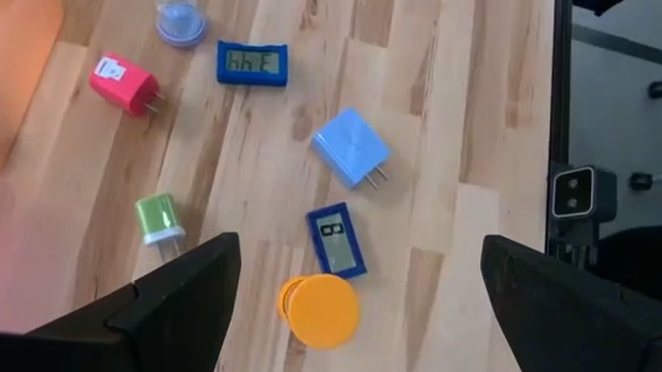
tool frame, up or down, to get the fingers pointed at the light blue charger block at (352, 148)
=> down
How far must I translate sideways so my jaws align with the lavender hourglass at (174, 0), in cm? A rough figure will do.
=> 13 left
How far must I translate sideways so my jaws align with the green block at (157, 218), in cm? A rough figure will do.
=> 14 left
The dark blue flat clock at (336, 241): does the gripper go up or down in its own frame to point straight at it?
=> down
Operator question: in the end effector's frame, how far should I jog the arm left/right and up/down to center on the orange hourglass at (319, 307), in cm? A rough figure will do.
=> 1 left, 9 down
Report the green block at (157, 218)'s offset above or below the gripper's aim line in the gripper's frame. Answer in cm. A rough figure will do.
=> 7 down
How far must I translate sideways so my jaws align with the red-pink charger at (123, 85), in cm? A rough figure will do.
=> 17 left
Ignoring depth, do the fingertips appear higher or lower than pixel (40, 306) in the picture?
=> Higher.
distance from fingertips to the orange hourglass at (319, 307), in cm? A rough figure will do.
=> 14
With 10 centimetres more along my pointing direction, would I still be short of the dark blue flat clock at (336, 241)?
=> Yes.
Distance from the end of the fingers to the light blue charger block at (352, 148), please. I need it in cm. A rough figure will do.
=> 24
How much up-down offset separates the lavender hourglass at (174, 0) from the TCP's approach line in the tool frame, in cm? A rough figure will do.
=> 9 up
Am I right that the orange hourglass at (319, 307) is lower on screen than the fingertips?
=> Yes.
